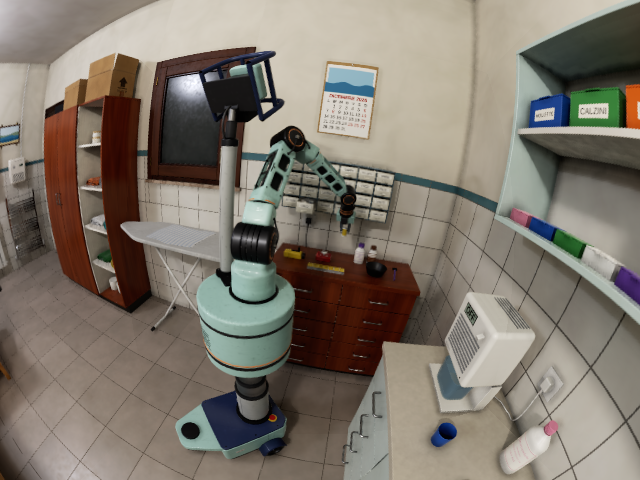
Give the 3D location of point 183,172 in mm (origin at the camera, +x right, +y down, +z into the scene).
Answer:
(-1009, -499, 1591)

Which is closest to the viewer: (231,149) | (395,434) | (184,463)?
(395,434)

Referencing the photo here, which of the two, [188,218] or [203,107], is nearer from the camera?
[203,107]

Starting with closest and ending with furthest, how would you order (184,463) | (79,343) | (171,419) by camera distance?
(184,463) < (171,419) < (79,343)

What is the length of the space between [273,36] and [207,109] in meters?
0.678

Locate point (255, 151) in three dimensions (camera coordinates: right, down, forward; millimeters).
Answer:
(-423, -581, 1515)

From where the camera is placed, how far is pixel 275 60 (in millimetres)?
1284

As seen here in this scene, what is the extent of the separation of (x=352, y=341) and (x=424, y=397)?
0.869 meters

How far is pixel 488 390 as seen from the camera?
53.0 cm

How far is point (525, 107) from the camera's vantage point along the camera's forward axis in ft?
1.622

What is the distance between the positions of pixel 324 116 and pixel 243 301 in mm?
1170

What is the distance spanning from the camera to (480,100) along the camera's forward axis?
109.8 centimetres

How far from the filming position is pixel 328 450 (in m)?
1.078

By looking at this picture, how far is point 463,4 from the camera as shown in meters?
0.931

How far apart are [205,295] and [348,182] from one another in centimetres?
97.6

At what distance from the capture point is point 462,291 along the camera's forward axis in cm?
117.5

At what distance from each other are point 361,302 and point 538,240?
3.455 ft

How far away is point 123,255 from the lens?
5.469ft

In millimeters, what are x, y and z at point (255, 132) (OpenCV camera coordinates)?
(-420, -700, 1471)

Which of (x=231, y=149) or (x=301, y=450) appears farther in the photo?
(x=301, y=450)

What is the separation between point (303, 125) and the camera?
1.421m

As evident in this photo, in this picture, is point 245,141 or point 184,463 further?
point 245,141

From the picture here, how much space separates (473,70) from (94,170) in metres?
3.092
